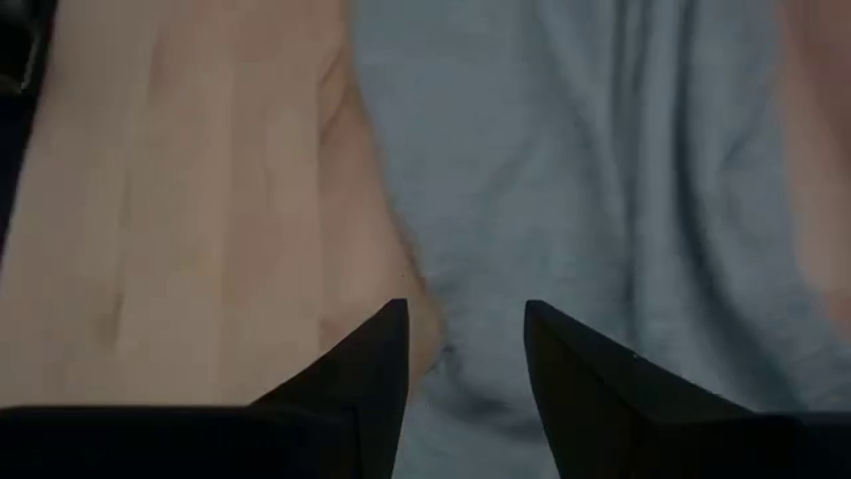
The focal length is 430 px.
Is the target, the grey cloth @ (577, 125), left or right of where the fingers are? Right.
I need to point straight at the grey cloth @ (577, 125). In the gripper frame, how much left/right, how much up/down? Right 7.1 centimetres; up 3.2 centimetres.
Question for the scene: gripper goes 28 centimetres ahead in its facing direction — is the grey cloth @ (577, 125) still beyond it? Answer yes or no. No.
